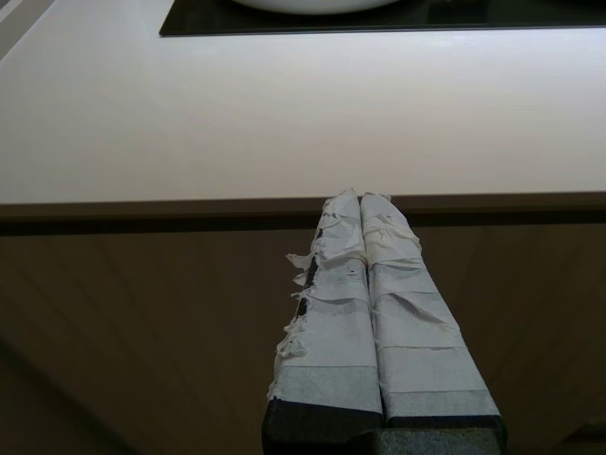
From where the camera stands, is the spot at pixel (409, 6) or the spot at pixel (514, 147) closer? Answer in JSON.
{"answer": "spot at pixel (514, 147)"}
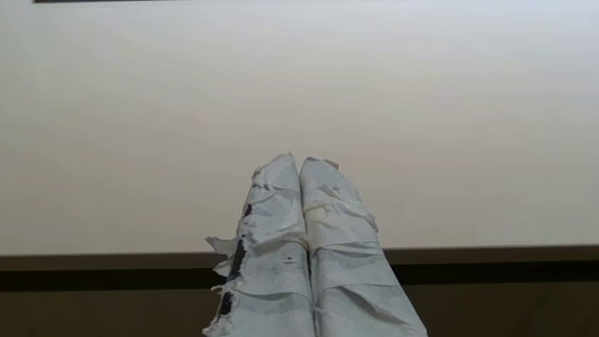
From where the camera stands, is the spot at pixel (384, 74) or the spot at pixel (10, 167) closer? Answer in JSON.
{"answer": "spot at pixel (10, 167)"}
